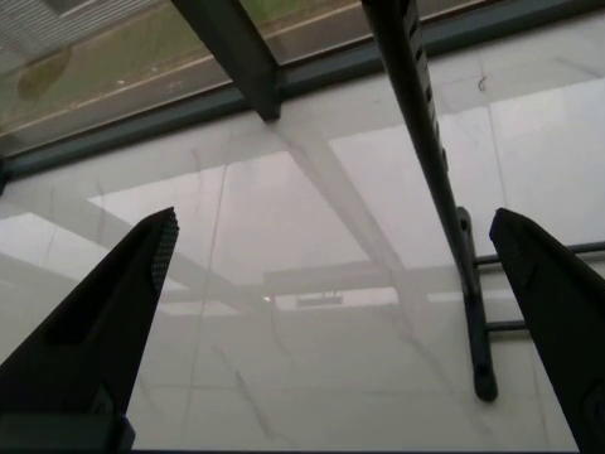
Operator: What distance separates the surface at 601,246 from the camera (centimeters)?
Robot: 80.6 centimeters
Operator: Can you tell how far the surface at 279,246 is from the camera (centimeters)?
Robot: 110.5 centimeters
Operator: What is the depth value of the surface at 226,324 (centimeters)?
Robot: 108.1 centimeters
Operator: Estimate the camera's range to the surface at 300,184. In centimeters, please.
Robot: 115.1 centimeters
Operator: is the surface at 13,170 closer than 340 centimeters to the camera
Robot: yes
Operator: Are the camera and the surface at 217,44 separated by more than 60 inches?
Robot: no
